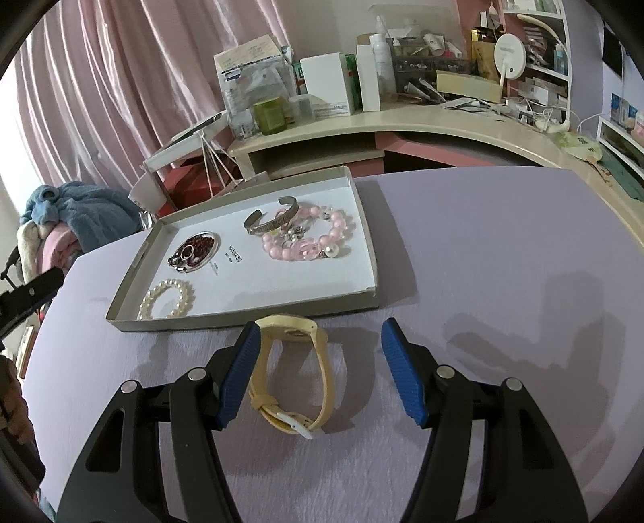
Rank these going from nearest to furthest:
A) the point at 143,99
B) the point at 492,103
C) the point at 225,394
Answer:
1. the point at 225,394
2. the point at 492,103
3. the point at 143,99

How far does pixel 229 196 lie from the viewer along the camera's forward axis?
314 mm

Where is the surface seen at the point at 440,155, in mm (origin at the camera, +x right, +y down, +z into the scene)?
(276, -246, 494)

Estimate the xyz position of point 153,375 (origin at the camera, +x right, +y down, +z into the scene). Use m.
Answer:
(-0.157, 0.106, 0.175)

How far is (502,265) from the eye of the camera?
176 millimetres

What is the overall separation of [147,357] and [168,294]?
79 millimetres

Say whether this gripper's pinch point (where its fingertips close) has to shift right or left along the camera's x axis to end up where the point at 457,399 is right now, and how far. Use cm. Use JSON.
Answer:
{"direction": "right", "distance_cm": 4.1}

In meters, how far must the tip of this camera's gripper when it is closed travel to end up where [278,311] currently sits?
0.06

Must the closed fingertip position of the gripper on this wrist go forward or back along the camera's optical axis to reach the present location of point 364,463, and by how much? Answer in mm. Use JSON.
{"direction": "back", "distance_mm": 20}

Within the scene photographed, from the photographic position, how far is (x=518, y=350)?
0.13 metres

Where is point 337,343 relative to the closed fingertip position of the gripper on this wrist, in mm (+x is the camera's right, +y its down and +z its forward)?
(10, 21, 41)

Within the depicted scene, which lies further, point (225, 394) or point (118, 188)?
point (118, 188)

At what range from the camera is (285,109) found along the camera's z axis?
0.57 m

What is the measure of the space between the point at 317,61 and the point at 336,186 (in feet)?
1.50

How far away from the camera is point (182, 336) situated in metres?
0.20

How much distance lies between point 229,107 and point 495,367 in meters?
0.71

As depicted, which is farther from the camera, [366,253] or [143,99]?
[143,99]

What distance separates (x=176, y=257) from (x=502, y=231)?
37.8 cm

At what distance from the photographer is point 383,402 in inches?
5.28

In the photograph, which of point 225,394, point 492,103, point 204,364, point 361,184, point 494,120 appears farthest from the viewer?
point 492,103

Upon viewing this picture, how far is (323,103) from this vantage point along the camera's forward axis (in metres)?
0.57

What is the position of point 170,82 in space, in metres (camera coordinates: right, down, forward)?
(-0.600, -0.712, 0.654)

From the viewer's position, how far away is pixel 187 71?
60.7 centimetres

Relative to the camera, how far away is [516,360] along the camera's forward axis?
123 mm

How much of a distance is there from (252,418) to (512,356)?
0.19m

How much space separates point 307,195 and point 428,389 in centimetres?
27.2

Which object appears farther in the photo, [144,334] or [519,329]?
[144,334]
